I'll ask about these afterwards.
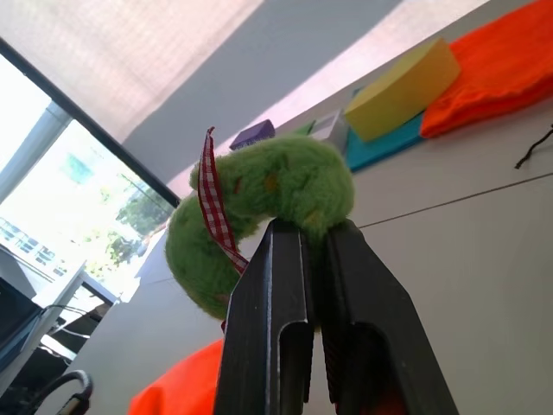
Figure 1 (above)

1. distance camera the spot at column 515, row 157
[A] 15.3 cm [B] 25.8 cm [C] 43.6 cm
[B] 25.8 cm
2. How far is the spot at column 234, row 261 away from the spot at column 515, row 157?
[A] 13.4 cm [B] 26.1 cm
[B] 26.1 cm
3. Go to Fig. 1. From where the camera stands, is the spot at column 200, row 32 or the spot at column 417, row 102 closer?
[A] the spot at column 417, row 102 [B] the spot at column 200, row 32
[A] the spot at column 417, row 102
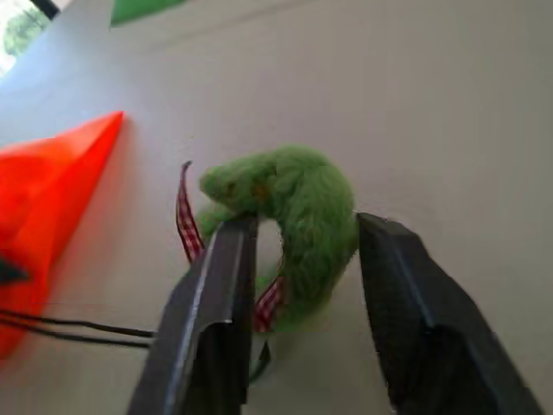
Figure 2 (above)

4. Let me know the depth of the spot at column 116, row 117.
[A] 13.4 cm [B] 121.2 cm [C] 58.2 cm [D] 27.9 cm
[D] 27.9 cm
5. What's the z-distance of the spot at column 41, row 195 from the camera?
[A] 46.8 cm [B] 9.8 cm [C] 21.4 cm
[C] 21.4 cm
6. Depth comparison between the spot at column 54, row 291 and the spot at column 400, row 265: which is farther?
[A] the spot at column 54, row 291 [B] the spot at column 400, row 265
[A] the spot at column 54, row 291
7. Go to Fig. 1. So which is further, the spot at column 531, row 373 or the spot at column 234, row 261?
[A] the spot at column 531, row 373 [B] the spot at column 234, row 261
[A] the spot at column 531, row 373
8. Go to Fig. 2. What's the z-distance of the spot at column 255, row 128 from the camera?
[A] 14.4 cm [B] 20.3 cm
[B] 20.3 cm
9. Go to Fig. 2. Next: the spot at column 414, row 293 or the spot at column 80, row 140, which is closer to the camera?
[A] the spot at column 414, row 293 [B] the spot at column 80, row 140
[A] the spot at column 414, row 293
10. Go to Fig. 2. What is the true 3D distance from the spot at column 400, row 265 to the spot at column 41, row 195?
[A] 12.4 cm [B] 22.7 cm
[B] 22.7 cm
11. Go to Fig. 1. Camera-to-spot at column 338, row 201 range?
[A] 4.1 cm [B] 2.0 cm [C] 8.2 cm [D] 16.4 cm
[C] 8.2 cm
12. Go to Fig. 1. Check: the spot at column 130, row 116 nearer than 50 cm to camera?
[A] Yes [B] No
[B] No
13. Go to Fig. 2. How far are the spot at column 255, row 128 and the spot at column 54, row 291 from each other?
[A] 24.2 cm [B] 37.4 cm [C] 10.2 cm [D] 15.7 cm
[D] 15.7 cm
